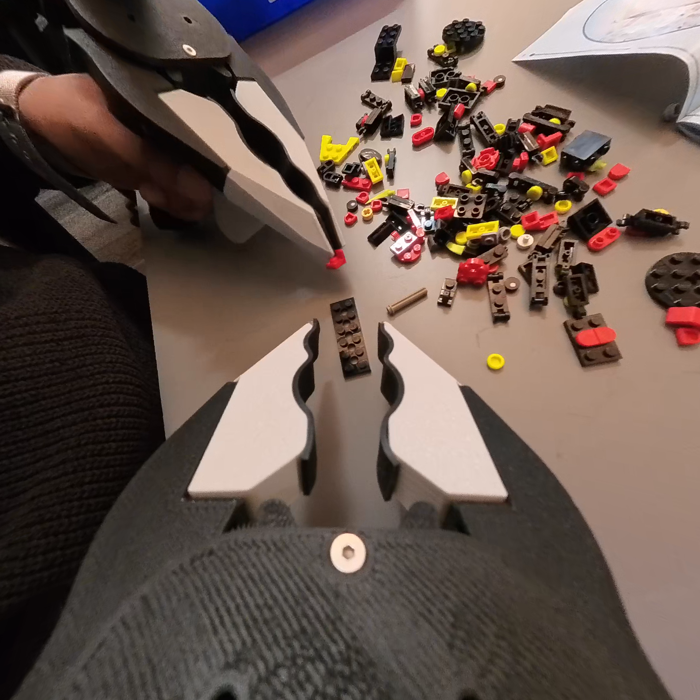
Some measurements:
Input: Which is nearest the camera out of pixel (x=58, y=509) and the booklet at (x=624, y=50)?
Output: Pixel (x=58, y=509) is closest.
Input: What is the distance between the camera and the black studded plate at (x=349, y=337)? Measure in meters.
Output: I'd say 0.176 m.
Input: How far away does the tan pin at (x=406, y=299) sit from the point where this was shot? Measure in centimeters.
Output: It's 17.1 cm away.
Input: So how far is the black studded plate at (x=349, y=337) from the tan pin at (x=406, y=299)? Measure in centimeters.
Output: Somewhere around 4.0 cm.
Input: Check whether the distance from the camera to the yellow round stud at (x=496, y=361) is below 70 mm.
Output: no
